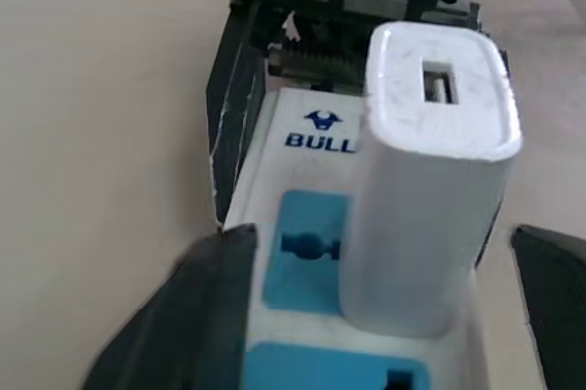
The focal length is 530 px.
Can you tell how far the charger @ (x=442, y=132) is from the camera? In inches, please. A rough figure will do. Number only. 3
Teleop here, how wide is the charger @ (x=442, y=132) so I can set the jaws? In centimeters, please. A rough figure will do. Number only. 2
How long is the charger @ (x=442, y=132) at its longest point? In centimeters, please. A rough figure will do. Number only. 6
